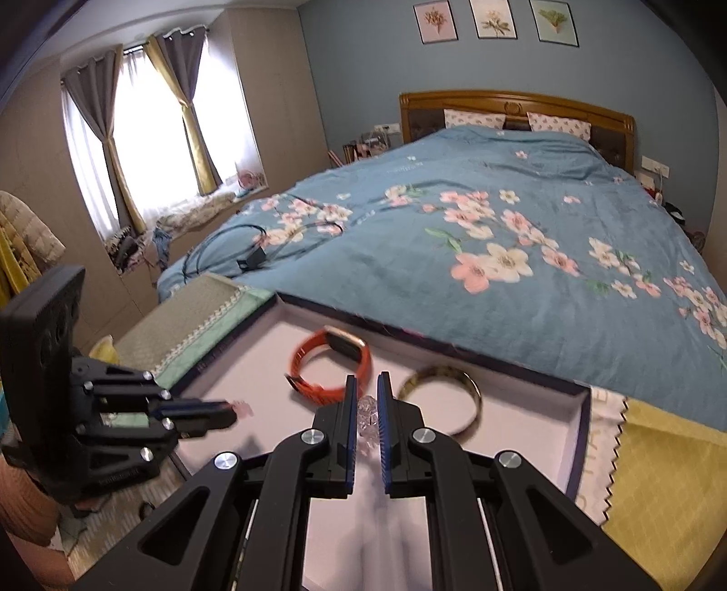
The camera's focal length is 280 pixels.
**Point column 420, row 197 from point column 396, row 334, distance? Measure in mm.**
511

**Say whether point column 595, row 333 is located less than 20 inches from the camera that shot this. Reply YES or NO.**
YES

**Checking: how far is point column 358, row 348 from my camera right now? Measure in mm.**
217

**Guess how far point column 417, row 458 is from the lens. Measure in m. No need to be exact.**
0.08

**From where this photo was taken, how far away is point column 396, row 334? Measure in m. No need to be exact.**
0.22

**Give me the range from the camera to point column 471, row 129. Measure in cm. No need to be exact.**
140

